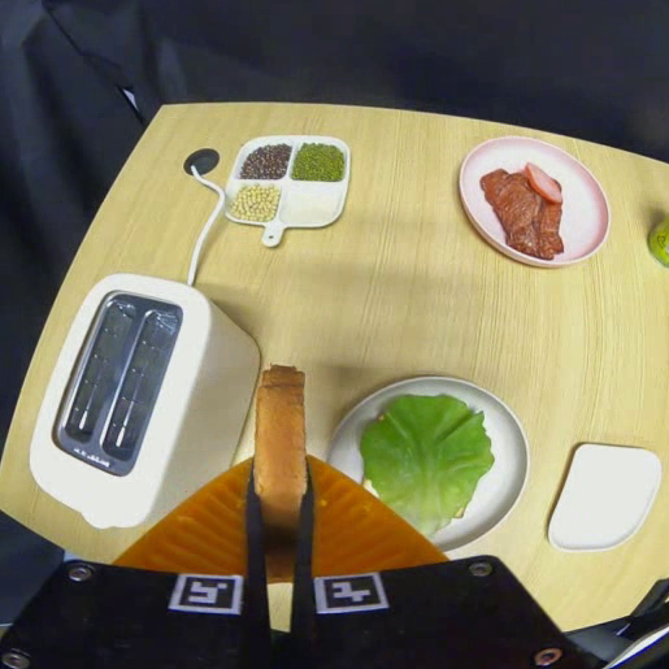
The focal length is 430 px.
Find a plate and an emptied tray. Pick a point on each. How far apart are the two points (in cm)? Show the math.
Plate: pixel (504, 152), depth ≈ 48.7 cm
Emptied tray: pixel (307, 198), depth ≈ 51.1 cm
Offset across the image ≈ 27.9 cm
Depth offset = 51.1 - 48.7 = 2.4 cm
Straight-line distance = sqrt(offset across the image^2 + depth offset^2) = sqrt(27.9^2 + 2.4^2) = 28.0 cm
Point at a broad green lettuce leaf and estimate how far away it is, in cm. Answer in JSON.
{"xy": [429, 457], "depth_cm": 34.4}
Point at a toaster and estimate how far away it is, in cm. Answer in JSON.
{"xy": [146, 402], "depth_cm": 28.2}
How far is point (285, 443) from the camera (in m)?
0.116
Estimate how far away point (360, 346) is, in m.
0.433
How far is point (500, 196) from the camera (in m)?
0.452
